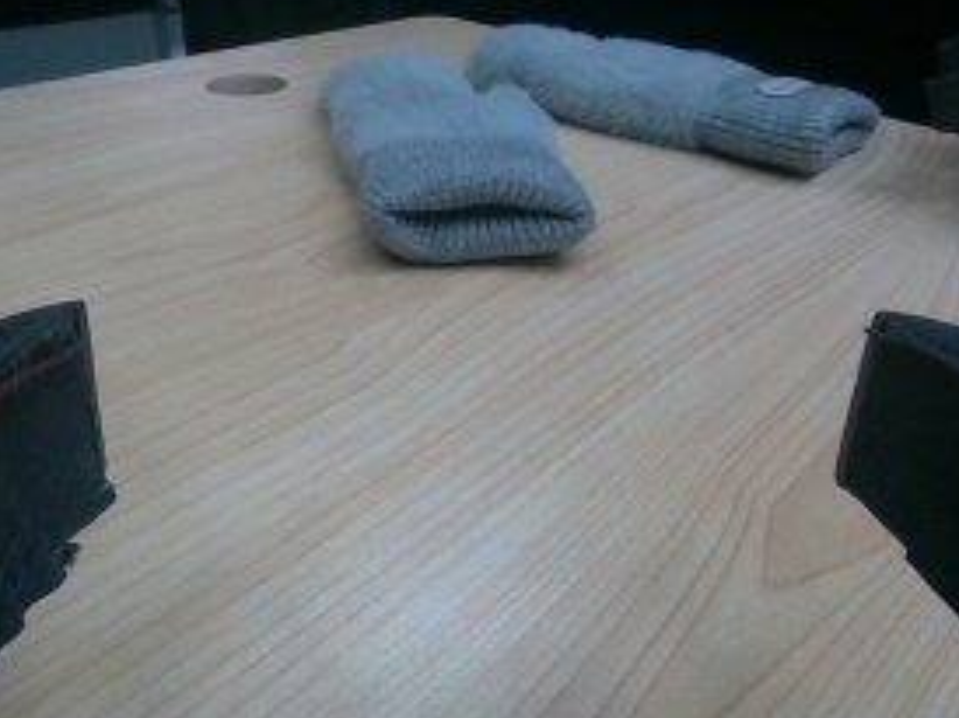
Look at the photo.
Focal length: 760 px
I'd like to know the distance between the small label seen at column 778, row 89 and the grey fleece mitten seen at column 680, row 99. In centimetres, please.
Going straight from the small label seen at column 778, row 89 to the grey fleece mitten seen at column 680, row 99 covers 4.4 cm.

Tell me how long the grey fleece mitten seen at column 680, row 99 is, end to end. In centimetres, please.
The object referred to as the grey fleece mitten seen at column 680, row 99 is roughly 21.3 cm long.

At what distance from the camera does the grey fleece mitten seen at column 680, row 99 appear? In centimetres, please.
The grey fleece mitten seen at column 680, row 99 lies at roughly 37.4 cm from the camera.

